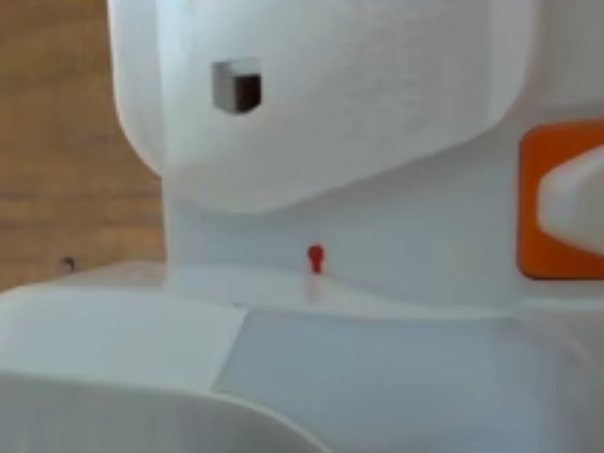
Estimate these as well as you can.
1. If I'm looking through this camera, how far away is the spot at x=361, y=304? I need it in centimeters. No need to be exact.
Approx. 10 centimeters
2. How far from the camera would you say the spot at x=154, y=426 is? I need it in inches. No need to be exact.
Approx. 3 inches
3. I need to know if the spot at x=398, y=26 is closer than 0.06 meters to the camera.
No
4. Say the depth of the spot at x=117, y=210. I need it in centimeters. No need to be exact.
Approx. 15 centimeters
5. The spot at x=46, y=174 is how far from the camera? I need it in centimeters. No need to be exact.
Approx. 16 centimeters
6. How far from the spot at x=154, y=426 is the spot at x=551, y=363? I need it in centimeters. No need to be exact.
Approx. 3 centimeters
